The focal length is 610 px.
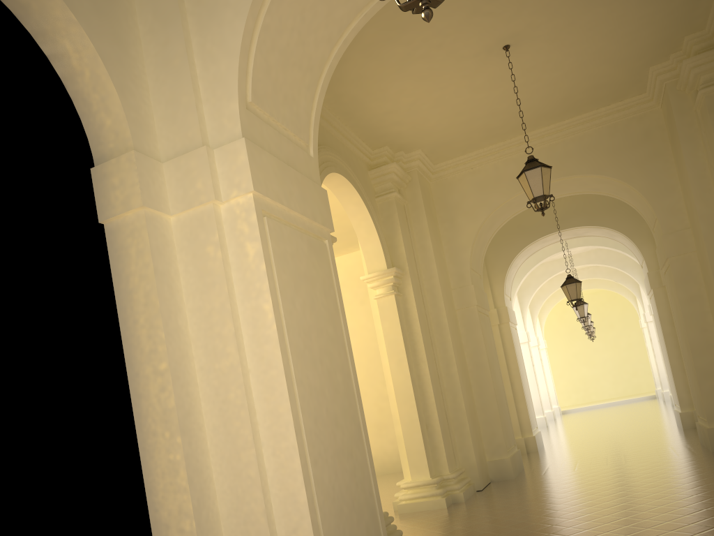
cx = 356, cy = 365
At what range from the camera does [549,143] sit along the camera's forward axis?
12.0m

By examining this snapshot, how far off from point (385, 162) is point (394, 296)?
2.65 m

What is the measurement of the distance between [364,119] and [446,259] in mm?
3647

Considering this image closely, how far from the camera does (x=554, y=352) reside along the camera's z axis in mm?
37363

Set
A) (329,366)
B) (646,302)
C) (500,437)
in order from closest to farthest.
(329,366), (500,437), (646,302)

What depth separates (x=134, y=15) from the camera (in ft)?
16.2

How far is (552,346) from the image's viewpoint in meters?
37.4

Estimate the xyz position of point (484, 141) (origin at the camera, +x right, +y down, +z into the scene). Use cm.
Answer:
(249, -438, 1193)

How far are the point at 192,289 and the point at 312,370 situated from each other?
114 cm

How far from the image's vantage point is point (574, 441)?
1713 centimetres

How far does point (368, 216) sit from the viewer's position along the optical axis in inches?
419

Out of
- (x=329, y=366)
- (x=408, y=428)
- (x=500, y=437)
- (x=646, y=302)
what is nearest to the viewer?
(x=329, y=366)

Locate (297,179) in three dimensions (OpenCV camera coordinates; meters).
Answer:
(-0.53, -1.64, 5.39)

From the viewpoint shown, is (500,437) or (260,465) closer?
(260,465)

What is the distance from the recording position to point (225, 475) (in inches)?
181

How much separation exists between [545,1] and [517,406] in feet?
34.7

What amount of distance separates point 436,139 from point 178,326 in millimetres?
8368

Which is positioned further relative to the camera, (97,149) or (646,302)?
(646,302)

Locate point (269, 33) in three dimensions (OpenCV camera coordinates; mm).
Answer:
(-711, -2697, 4960)

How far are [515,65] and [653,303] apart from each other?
8822 mm

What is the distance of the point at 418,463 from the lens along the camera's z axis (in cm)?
1074

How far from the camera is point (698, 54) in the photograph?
9558 mm

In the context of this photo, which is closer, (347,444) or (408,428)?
(347,444)
